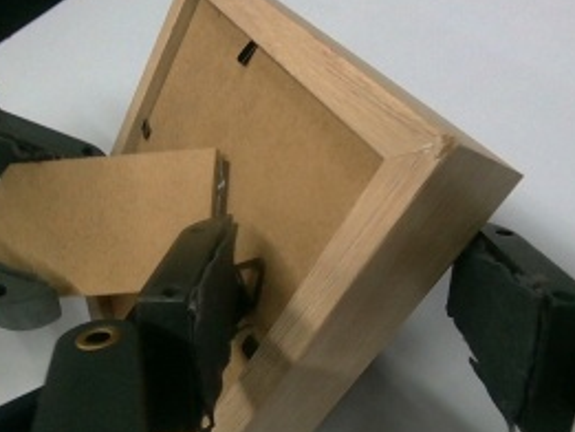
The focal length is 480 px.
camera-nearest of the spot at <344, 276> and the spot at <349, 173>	the spot at <344, 276>
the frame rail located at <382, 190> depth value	7.2 cm
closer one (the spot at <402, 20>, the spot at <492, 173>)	the spot at <492, 173>
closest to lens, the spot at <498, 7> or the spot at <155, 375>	the spot at <155, 375>
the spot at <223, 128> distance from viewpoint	13.2 cm
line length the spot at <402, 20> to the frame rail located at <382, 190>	20.8 cm
